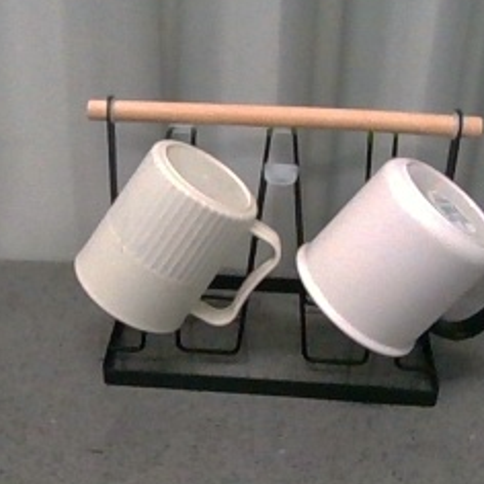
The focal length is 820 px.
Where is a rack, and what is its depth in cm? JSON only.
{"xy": [281, 347], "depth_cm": 59.1}
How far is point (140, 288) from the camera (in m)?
0.492
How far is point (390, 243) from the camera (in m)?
0.460
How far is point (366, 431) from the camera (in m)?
0.518
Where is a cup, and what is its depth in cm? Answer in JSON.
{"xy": [181, 214], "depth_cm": 46.9}
